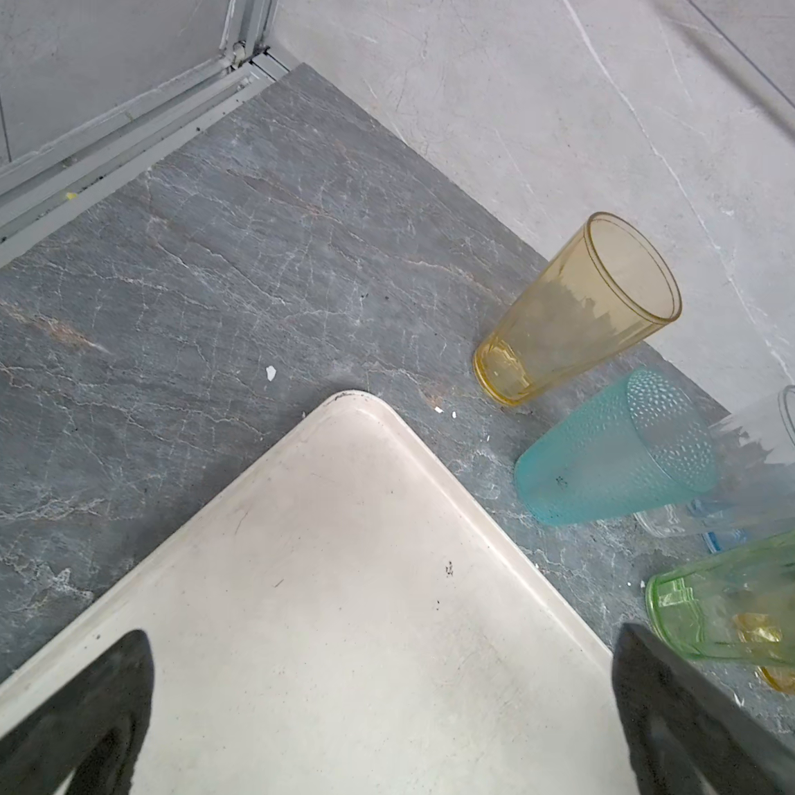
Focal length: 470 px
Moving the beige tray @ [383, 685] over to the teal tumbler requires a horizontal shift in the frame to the right.
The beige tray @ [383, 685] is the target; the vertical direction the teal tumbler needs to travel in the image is down.
